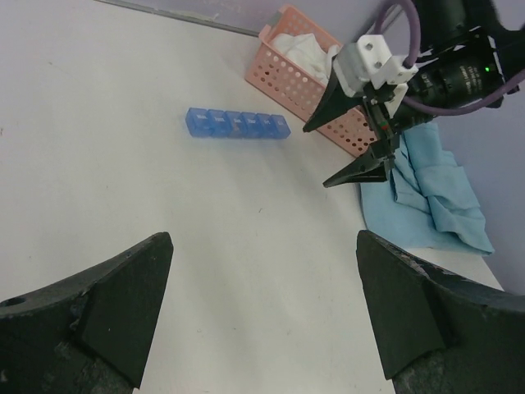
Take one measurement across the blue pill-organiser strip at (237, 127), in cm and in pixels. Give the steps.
Physical size ≈ 3.9 cm
Edge pixels: (237, 137), (239, 112)
Size in the image = √((239 − 237)² + (137 − 112)²) = 25 px
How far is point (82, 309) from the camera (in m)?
0.077
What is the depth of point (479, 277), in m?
0.634
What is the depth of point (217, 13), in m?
0.638
